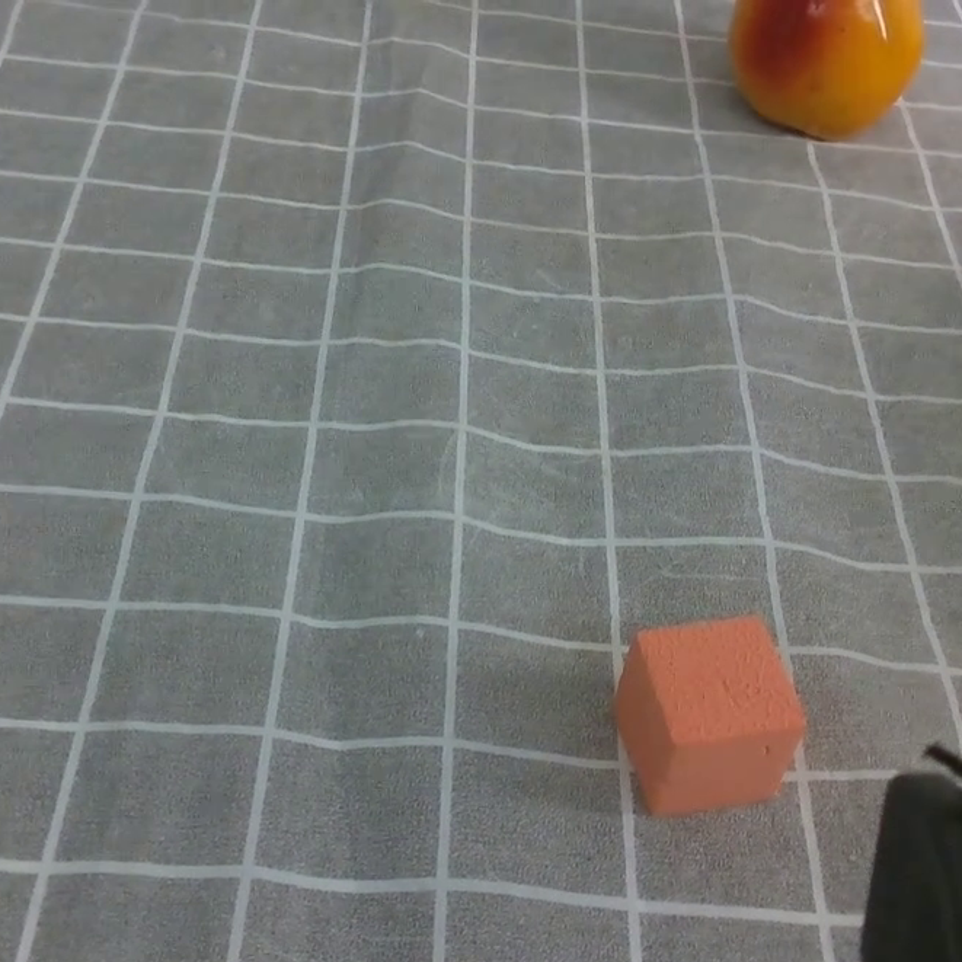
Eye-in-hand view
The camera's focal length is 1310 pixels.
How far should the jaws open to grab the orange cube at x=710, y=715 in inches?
1.9 inches
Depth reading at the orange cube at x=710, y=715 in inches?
12.7 inches
